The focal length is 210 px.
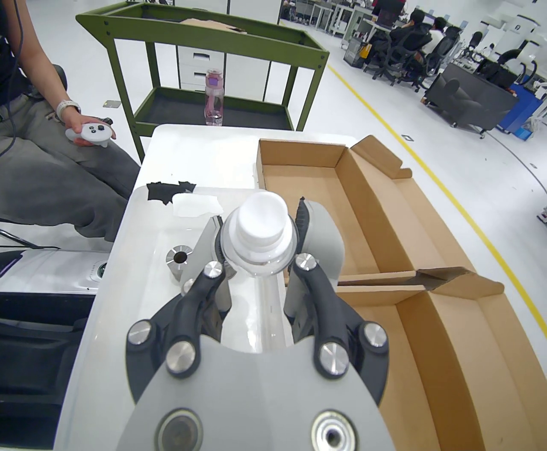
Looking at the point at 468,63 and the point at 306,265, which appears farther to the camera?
the point at 468,63

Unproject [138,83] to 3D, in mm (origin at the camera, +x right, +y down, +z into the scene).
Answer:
(-1285, -1348, 1976)

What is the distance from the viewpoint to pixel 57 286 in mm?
477

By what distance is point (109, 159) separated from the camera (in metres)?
0.61

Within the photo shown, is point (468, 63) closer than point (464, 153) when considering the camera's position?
No

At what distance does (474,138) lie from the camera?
2.70m

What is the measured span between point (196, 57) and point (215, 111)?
1.19 meters

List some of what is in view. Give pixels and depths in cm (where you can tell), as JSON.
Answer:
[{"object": "clear collar", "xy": [260, 226]}, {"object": "metal sleeve", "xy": [179, 261], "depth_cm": 29.3}]

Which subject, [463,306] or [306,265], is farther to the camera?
[463,306]

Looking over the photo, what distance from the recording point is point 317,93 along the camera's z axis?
8.188 feet

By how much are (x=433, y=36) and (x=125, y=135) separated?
4.62 m

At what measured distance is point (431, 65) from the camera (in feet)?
10.19

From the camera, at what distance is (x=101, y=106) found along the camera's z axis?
5.362 ft

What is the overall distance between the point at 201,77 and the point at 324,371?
7.191ft

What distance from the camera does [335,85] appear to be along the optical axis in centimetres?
280.9

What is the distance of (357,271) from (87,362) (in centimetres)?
37.5

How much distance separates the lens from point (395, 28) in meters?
3.08

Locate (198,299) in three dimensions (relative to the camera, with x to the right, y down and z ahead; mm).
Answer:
(-25, 30, 76)
